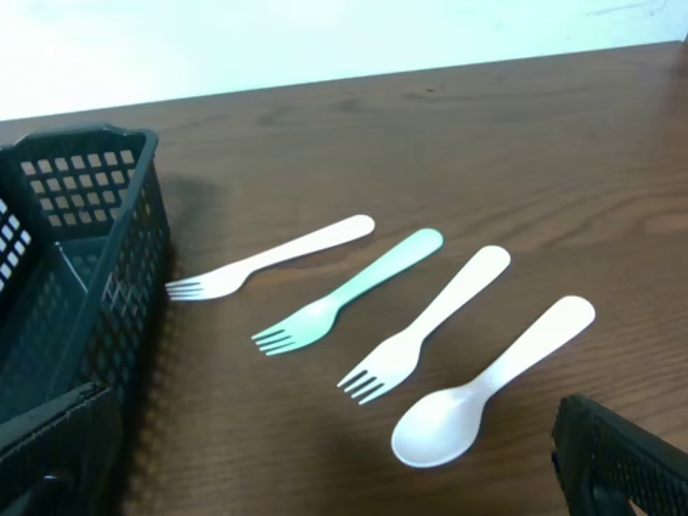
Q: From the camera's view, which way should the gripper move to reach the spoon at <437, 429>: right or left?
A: Right.
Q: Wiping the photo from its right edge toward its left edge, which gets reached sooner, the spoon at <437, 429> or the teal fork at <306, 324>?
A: The spoon.
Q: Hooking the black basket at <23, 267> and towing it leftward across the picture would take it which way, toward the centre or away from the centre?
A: Away from the centre.
